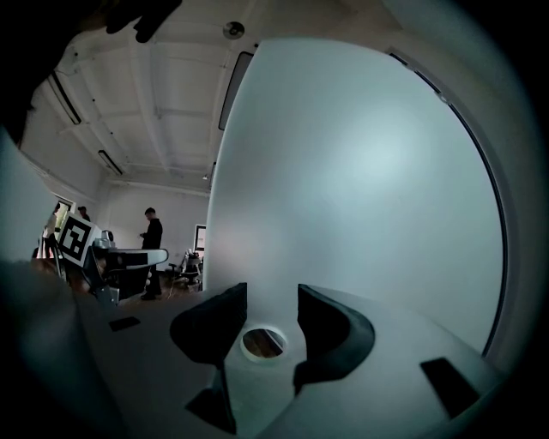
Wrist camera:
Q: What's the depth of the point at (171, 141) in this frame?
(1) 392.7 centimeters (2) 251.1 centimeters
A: 2
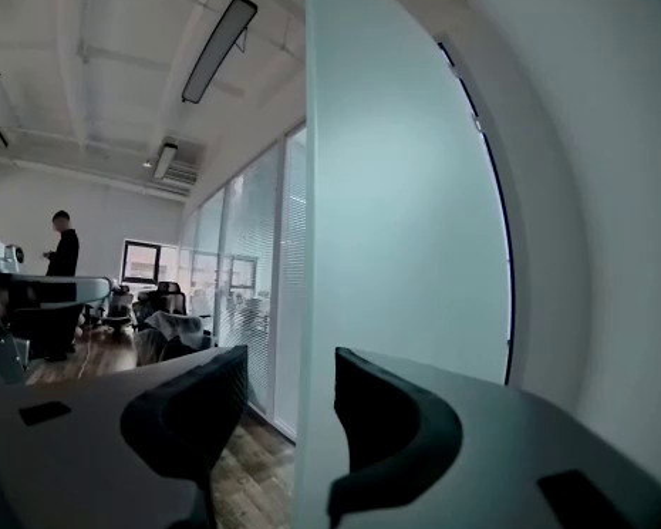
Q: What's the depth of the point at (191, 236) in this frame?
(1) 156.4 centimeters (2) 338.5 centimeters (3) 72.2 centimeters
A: 2
